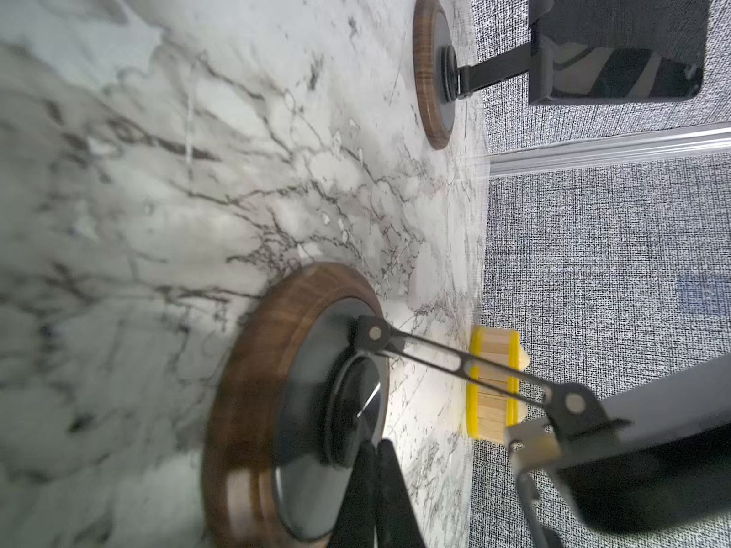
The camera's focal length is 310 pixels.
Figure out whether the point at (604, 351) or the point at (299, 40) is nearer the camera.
The point at (299, 40)
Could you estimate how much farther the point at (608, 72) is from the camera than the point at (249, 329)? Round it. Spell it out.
Twelve centimetres
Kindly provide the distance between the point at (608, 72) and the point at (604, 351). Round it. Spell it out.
Forty-nine centimetres
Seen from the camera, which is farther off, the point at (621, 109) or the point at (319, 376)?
The point at (621, 109)
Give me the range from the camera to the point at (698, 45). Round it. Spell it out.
Twenty-one centimetres
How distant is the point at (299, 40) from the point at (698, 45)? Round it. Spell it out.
Twenty-nine centimetres
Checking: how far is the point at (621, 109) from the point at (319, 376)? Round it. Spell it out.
Seventy-two centimetres
